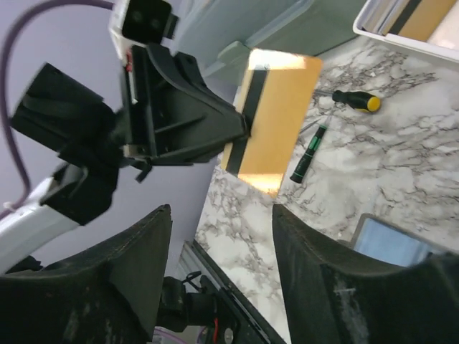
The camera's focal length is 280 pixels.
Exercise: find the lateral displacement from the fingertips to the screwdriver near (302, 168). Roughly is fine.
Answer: 12 cm right
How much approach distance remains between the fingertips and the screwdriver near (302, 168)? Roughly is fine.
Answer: 22 cm
